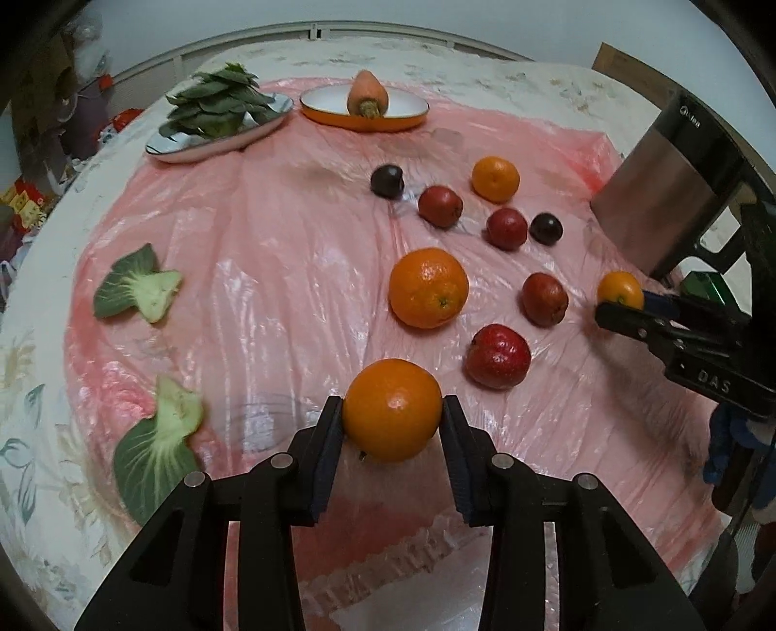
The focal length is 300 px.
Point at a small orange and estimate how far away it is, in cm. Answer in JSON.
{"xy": [429, 283], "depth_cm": 14.8}
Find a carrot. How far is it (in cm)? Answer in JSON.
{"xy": [367, 97], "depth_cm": 25.2}
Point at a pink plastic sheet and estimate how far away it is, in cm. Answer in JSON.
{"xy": [281, 241], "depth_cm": 17.1}
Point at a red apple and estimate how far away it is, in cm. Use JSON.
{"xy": [497, 362], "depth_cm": 14.0}
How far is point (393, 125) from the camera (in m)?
0.281
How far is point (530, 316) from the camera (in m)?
0.173
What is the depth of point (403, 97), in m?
0.336
